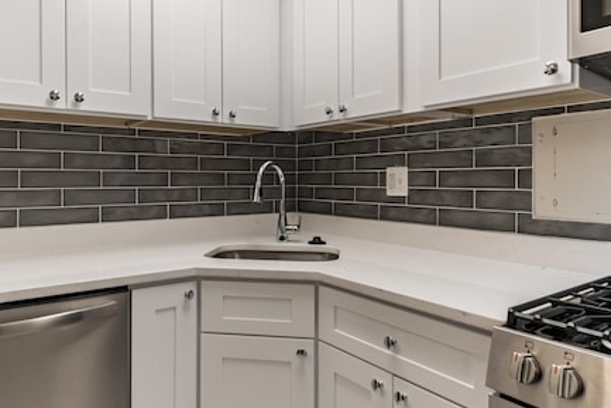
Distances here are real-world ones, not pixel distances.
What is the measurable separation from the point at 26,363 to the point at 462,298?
1181 mm

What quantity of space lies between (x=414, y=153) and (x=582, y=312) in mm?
1029

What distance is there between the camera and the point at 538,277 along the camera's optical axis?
144 cm

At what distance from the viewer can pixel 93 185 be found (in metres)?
1.85

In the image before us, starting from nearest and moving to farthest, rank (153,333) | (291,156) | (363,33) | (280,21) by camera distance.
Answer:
1. (153,333)
2. (363,33)
3. (280,21)
4. (291,156)

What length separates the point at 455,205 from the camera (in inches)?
71.6

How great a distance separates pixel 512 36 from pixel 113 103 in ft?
4.41

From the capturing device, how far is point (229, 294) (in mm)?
1520

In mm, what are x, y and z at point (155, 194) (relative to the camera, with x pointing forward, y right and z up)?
(2031, -700, 47)

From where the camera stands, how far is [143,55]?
167cm

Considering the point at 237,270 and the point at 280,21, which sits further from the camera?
the point at 280,21

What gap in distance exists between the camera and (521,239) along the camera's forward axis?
1615 mm

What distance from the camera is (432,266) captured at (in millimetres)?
1582

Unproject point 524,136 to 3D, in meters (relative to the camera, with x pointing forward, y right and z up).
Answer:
(1.60, 0.75, 0.24)

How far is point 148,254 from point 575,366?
1.39 metres

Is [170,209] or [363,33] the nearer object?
[363,33]

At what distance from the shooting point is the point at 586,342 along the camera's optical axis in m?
0.89

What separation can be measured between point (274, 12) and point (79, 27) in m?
0.89

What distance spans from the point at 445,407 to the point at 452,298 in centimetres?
26

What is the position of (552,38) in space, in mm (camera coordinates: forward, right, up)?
(1214, 644, 436)

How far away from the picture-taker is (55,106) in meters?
1.48

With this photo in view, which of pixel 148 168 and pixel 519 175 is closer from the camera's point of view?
pixel 519 175

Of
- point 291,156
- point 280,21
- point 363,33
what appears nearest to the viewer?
point 363,33
